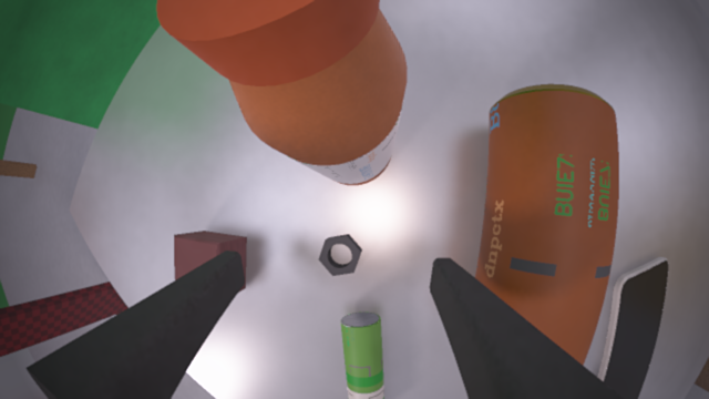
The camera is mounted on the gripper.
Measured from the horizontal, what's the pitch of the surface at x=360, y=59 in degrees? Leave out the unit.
72
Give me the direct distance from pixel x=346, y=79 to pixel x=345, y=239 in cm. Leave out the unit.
10.3
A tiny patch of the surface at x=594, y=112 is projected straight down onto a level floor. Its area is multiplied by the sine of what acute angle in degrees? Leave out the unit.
88
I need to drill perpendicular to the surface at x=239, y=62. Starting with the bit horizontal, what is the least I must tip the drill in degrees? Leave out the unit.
0
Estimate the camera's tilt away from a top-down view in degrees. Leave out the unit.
6
